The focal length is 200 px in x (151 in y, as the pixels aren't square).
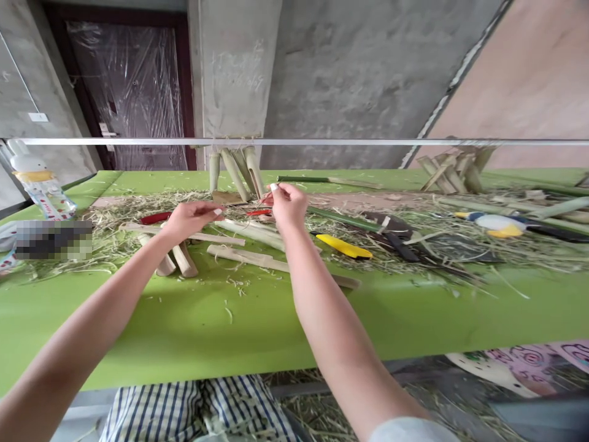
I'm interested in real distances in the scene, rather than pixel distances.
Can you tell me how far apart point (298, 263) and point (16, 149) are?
0.71 m

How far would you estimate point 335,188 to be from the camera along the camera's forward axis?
1.07 metres

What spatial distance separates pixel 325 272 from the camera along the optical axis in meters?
0.31

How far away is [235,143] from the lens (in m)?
0.65

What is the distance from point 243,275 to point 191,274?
90mm

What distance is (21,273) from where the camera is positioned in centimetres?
19.9

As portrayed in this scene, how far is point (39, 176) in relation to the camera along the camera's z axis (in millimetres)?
304

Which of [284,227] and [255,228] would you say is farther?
[255,228]

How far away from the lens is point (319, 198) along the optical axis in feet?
2.92

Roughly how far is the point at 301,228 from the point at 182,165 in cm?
203.2

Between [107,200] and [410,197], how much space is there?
1233 millimetres

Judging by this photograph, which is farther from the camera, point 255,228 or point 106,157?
point 106,157

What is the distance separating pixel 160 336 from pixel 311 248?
0.888 feet

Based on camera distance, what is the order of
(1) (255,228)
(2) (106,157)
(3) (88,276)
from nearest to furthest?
(3) (88,276) < (1) (255,228) < (2) (106,157)

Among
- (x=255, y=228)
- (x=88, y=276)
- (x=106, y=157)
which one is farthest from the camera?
(x=106, y=157)

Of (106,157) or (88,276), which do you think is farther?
(106,157)

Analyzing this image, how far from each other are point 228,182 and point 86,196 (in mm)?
623

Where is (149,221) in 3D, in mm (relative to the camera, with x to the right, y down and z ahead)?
(-382, 2, 439)

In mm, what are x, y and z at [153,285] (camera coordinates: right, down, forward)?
(-216, 141, 259)

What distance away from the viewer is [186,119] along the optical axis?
5.279 feet

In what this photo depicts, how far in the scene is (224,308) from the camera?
0.890ft

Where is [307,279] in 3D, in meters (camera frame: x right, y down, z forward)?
(0.016, 0.111, 0.305)

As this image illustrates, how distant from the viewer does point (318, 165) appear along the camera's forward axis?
9.235 ft
